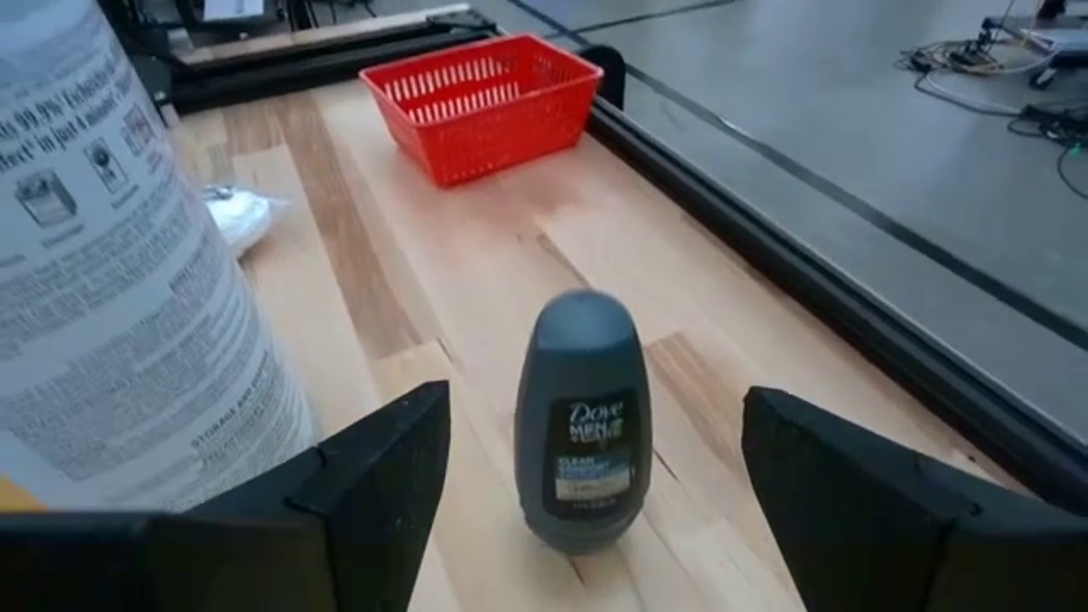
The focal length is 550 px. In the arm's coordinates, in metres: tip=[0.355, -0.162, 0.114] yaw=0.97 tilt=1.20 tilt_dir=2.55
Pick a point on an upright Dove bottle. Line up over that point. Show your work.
Upright Dove bottle: pixel (582, 419)
Where the gripper would land: below the picture
Error right in the picture ≈ -0.001 m
Error up in the picture ≈ 0.026 m
Picture right, in the arm's axes = (cos(yaw), sin(yaw)) = (cos(0.97), sin(0.97)) = (0.565, 0.825)
Picture up, in the arm's axes = (-sin(yaw), cos(yaw)) = (-0.825, 0.565)
Move = error right * picture right + error up * picture up = -0.001 * (0.565, 0.825) + 0.026 * (-0.825, 0.565) = (-0.022, 0.014) m
Goal = tip + move = (0.355, -0.162) + (-0.022, 0.014) = (0.333, -0.148) m
Length of the move = sqrt((-0.022)^2 + 0.014^2) = 0.026 m
Lined up already (within 0.02 m)? 0.026 >= 0.02, so no
